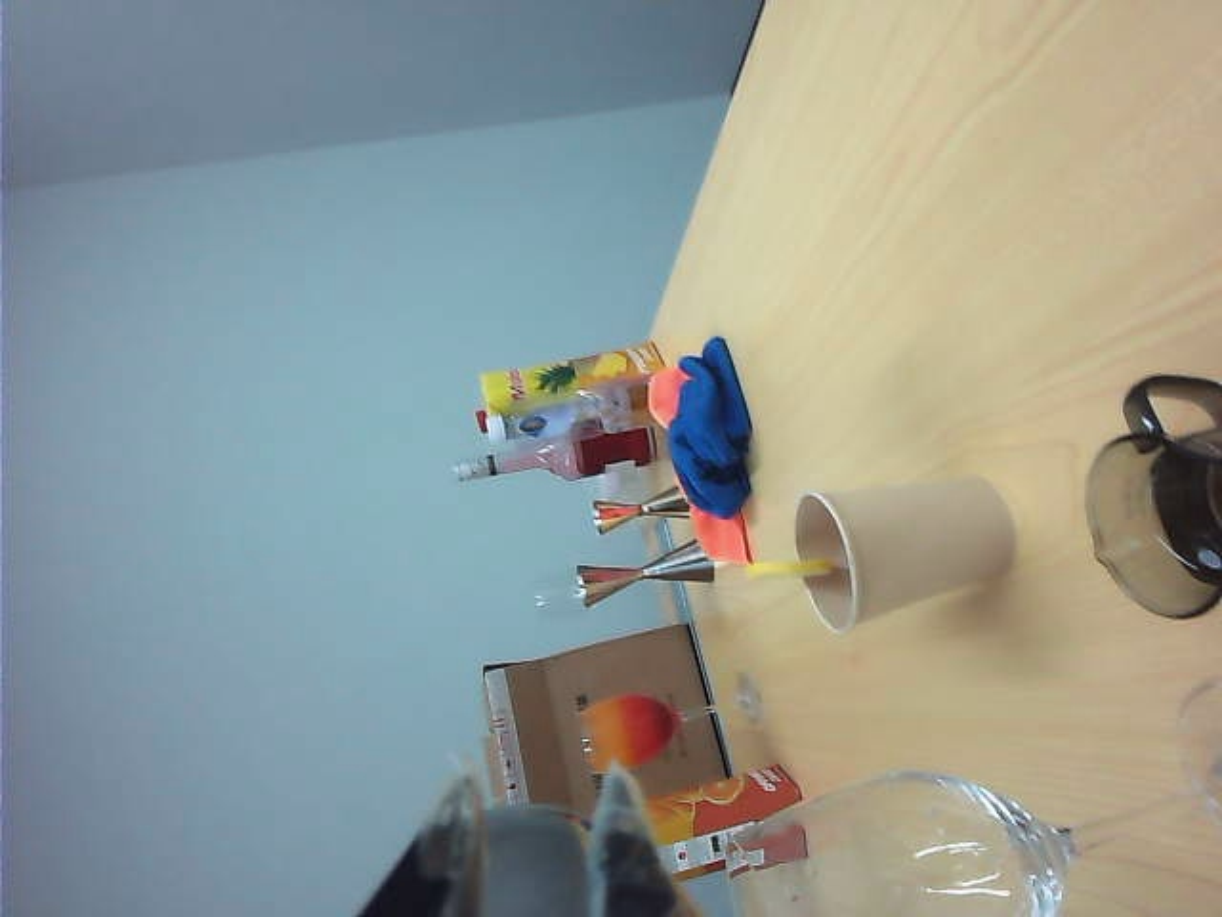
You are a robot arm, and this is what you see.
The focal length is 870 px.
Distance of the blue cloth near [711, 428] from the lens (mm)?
roughly 810mm

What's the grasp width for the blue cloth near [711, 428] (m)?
roughly 0.081m

